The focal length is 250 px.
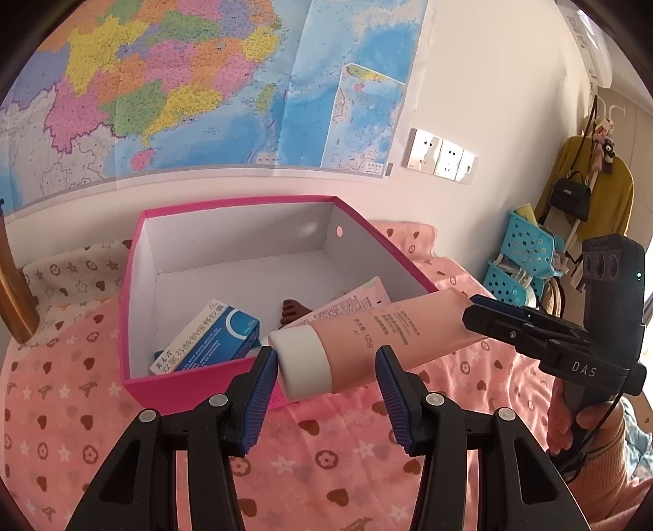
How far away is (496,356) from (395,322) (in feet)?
1.026

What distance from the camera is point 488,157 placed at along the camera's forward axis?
1.691 feet

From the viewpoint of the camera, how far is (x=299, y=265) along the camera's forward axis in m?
0.402

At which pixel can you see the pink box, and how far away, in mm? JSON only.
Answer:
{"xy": [196, 388], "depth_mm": 140}

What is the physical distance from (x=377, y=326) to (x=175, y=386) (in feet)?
0.430

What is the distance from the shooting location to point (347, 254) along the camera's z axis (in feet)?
1.272

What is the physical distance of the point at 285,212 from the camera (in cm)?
36.1

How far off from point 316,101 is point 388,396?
381mm

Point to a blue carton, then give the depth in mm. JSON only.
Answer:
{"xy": [212, 339], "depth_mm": 214}

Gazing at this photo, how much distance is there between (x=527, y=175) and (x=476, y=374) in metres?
0.858

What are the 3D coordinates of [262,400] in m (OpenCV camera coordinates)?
(-0.026, 0.044, 0.089)

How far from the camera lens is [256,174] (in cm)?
33.8

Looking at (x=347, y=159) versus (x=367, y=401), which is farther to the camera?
(x=347, y=159)

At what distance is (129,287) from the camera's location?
0.167 meters

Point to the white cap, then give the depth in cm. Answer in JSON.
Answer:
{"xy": [304, 364], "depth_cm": 11.7}

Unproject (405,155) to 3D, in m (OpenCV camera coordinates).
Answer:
(0.150, -0.256, 0.423)

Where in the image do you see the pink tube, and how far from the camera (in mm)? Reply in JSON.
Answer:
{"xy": [380, 331], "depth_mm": 140}

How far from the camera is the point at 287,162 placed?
0.345m

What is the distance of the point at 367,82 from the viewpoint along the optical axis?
0.981 feet

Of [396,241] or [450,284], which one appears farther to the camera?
[396,241]

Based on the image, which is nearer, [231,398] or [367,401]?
[231,398]
